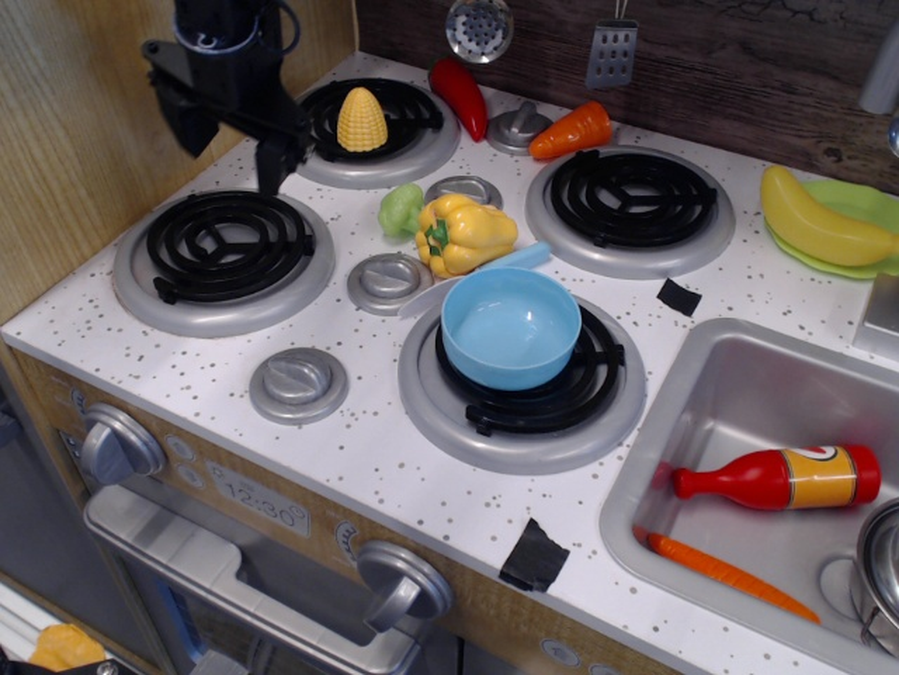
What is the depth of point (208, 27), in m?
0.404
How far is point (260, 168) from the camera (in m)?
0.479
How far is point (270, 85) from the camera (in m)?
0.459
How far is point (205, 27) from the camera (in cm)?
40.5
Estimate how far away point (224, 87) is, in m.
0.437
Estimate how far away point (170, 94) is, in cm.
46.7
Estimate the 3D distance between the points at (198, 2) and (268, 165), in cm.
10.1
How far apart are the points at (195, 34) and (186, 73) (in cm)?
5.0
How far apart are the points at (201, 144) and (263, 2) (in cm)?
13.0
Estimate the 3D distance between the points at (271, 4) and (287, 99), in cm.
4.8
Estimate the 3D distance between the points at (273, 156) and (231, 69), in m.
0.054
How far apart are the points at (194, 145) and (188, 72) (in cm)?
5.8
